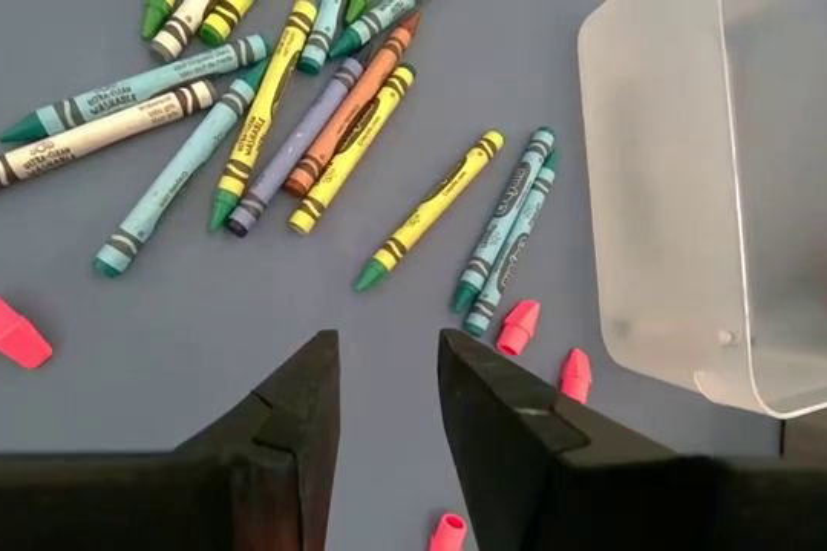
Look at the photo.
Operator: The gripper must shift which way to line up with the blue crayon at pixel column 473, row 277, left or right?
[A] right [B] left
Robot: A
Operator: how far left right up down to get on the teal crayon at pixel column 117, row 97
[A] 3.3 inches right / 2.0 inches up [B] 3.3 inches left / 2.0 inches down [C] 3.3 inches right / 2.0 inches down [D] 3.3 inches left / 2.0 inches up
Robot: D
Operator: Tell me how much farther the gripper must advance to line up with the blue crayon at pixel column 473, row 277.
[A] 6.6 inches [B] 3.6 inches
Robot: B
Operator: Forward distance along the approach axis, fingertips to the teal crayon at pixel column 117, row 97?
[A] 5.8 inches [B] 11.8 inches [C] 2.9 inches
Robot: C
